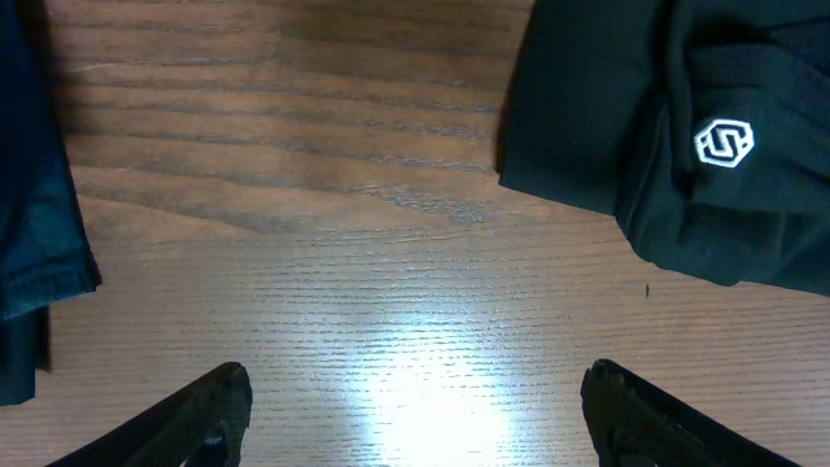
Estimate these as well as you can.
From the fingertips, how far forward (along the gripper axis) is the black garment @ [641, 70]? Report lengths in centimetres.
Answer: approximately 11.4 centimetres
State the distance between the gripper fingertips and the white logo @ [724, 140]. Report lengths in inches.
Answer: approximately 5.5 inches
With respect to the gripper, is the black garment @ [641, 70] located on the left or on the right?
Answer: right
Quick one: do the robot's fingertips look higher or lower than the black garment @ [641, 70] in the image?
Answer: lower
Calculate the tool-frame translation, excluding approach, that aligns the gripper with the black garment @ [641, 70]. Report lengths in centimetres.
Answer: right by 9.3 centimetres / up by 5.7 centimetres
